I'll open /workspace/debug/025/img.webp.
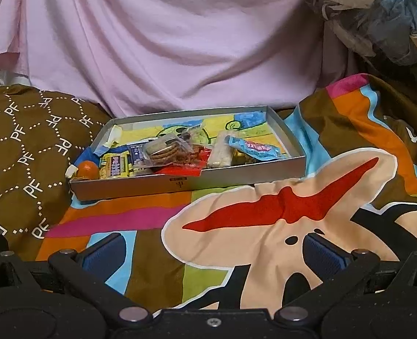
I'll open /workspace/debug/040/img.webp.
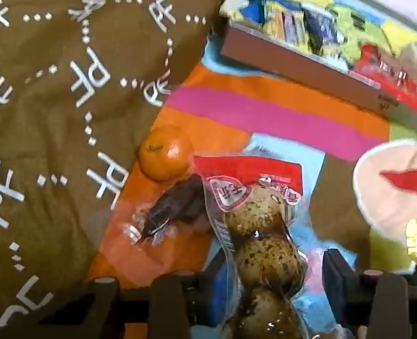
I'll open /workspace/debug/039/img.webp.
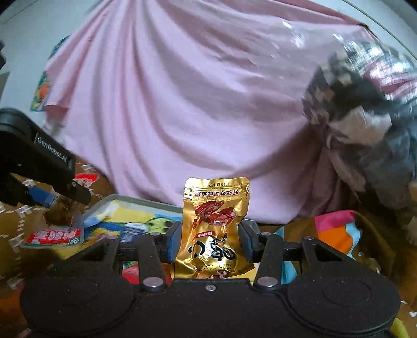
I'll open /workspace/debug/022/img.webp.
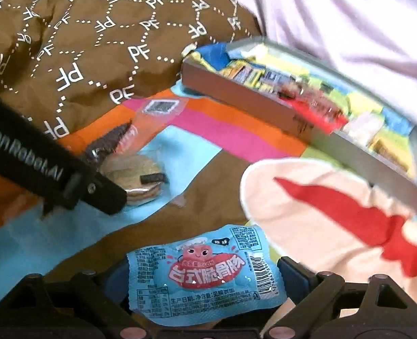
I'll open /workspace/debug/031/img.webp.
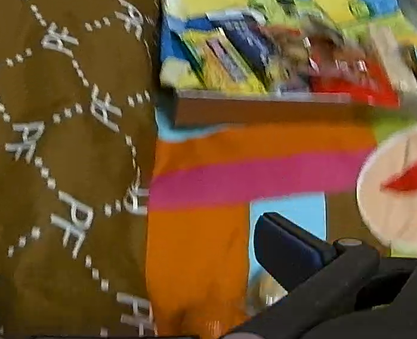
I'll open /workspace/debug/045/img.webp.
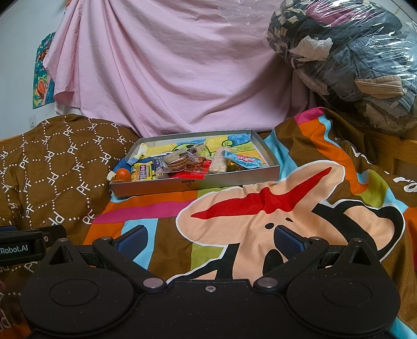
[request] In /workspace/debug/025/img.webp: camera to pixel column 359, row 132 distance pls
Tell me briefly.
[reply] Looks like 37.7 centimetres.
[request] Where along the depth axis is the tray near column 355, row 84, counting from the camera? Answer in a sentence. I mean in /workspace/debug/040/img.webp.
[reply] The camera is 31.3 centimetres from the tray near column 355, row 84.
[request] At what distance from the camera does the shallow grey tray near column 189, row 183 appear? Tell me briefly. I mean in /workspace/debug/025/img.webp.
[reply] 37.4 centimetres, roughly.
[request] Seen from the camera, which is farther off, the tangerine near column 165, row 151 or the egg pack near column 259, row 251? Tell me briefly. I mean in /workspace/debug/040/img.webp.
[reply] The tangerine, I'd say.
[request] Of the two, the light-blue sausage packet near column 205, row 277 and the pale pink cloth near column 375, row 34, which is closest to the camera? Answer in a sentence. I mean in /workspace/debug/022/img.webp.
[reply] The light-blue sausage packet is closer.
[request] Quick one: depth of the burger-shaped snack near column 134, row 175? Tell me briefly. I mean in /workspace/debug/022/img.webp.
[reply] About 20.0 centimetres from the camera.
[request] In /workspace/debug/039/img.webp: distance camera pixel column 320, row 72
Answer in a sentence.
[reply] It's 28.8 centimetres away.
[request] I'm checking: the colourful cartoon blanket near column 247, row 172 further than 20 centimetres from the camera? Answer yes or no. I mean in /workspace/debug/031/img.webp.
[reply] yes
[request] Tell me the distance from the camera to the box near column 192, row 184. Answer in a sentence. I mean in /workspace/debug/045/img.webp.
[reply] Its depth is about 37.0 centimetres.
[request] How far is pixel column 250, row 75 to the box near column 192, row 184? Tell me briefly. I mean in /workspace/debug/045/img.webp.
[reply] approx 43.2 centimetres
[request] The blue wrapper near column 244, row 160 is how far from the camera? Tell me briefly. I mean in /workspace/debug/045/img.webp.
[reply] Roughly 39.3 centimetres from the viewpoint.
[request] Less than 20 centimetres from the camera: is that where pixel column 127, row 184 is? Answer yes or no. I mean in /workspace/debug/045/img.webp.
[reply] no
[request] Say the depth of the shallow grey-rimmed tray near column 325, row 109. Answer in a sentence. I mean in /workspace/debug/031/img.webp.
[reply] It's 37.2 centimetres away.
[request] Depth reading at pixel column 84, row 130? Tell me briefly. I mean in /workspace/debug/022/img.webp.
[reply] About 24.9 centimetres.
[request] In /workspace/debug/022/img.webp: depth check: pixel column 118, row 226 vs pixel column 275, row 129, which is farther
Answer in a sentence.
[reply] The more distant is pixel column 275, row 129.
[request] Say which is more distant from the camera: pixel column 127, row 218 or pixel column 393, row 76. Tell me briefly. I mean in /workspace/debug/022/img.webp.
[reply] Looks like pixel column 393, row 76.
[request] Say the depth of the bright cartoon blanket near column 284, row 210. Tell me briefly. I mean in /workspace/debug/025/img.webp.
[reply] Roughly 31.9 centimetres from the viewpoint.
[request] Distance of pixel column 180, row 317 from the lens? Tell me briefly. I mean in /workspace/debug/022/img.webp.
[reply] 10.8 centimetres from the camera.
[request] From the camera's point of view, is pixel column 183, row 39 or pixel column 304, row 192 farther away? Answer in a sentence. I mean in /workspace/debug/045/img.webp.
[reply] That would be pixel column 183, row 39.
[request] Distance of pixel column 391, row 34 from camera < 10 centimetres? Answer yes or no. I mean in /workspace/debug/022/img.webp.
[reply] no
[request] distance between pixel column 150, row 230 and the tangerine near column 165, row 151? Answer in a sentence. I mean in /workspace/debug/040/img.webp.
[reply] It's about 5.4 centimetres.
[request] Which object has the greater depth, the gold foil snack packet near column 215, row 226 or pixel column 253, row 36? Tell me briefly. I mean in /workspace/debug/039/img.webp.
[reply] pixel column 253, row 36
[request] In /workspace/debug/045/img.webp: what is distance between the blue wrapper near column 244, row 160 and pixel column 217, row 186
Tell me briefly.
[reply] 7.7 centimetres or so.
